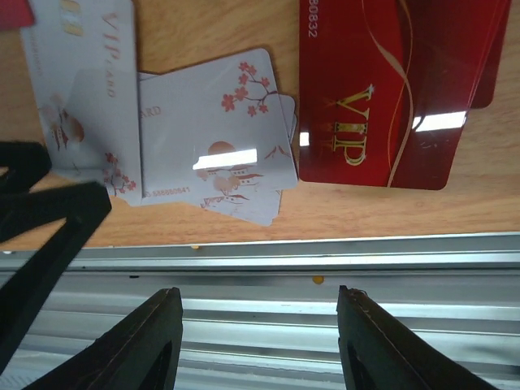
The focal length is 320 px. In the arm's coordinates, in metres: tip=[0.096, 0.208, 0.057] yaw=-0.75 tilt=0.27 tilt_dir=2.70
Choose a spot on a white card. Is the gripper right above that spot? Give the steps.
White card: at (80, 42)
Going straight down, the gripper lands at: (291, 212)
Error right in the picture ≈ -0.085 m
Error up in the picture ≈ 0.066 m
Picture right, in the arm's axes = (cos(yaw), sin(yaw)) = (cos(-0.75), sin(-0.75)) = (0.732, -0.682)
Picture up, in the arm's axes = (-sin(yaw), cos(yaw)) = (0.682, 0.732)
Move = error right × picture right + error up × picture up = -0.085 × (0.732, -0.682) + 0.066 × (0.682, 0.732) = (-0.017, 0.106) m
New position = tip + move = (0.096, 0.208) + (-0.017, 0.106) = (0.079, 0.314) m
Length of the move = √((-0.017)² + 0.106²) = 0.107 m
Lined up (within 0.02 m)? 0.107 ≥ 0.02, so no
